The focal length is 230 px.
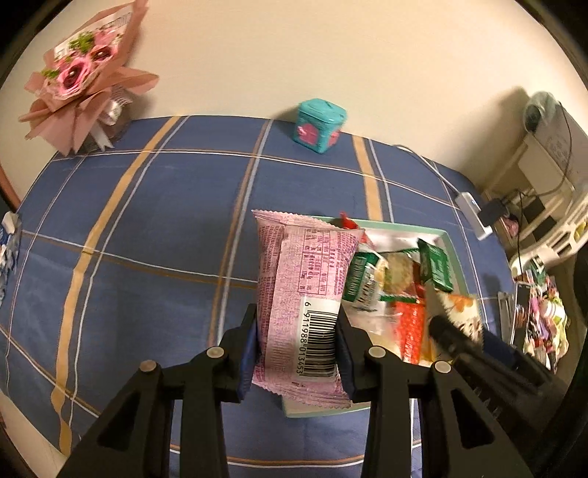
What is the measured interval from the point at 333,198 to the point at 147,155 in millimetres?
359

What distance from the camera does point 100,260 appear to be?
9.19 inches

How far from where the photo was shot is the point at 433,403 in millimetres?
51

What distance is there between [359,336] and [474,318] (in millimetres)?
136

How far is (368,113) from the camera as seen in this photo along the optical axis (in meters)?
0.426

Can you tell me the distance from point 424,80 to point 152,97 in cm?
62.9

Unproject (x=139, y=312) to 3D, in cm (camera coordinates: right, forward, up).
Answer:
(-18.2, 21.8, -7.1)

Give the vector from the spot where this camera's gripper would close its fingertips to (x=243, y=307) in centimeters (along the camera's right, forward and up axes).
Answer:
(-5.6, 11.6, -2.8)

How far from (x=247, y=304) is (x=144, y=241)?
0.553 feet

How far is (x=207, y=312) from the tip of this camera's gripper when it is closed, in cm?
14.7

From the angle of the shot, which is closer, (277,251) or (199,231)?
(277,251)

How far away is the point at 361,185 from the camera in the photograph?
0.378m

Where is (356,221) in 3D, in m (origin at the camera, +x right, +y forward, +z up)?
(0.086, 0.298, 0.042)

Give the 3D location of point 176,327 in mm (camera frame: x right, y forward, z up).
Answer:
(-131, 221, -84)

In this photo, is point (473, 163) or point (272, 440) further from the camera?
point (473, 163)

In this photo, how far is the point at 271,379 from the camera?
9.4cm

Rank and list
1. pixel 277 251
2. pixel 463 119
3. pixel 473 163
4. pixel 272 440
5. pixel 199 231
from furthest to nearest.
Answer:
pixel 473 163, pixel 463 119, pixel 199 231, pixel 272 440, pixel 277 251

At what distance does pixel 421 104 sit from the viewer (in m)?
0.378

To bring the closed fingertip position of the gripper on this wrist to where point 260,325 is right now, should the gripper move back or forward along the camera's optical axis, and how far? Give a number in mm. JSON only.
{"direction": "back", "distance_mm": 32}

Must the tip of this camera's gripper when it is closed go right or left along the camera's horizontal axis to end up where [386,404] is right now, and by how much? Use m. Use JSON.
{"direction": "right", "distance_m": 0.027}

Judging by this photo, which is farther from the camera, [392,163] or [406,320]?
[392,163]

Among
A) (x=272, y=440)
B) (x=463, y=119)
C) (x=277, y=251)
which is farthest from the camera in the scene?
(x=463, y=119)

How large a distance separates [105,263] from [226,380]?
0.957ft

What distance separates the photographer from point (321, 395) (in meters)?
0.103

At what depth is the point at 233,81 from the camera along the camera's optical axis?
1.212 feet

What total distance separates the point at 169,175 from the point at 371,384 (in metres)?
0.388

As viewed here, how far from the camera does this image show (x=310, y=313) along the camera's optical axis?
3.85 inches
